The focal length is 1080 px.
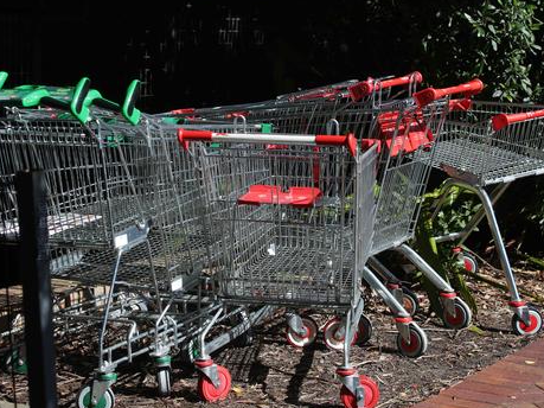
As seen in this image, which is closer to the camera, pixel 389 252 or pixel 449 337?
pixel 449 337

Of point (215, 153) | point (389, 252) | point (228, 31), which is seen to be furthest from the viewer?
point (228, 31)

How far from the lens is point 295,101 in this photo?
601 cm

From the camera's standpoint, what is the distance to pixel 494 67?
723cm

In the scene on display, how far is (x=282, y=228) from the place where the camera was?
553 centimetres

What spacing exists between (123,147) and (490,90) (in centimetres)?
300

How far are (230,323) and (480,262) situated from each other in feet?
7.88

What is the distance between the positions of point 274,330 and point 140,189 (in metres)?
1.44

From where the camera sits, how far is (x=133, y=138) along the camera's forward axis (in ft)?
16.9

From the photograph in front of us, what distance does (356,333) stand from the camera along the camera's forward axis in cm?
587

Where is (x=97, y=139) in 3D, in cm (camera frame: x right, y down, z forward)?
(-79, -29, 491)

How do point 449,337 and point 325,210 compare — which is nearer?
point 325,210

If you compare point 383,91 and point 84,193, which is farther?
point 383,91

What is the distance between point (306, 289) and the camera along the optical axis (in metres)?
4.92

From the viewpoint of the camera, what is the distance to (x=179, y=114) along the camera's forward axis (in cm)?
588

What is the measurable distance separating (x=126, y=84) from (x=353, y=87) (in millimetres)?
3425

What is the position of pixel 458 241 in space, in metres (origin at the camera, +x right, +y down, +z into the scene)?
(1.24, 0.25, 7.15)

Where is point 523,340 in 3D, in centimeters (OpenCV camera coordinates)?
(143, 78, 611)

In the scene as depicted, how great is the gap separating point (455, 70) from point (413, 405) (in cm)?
303

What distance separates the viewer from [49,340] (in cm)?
382

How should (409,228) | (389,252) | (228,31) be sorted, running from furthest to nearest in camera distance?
1. (228,31)
2. (389,252)
3. (409,228)

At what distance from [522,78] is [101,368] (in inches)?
148

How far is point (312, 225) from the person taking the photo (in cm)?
485
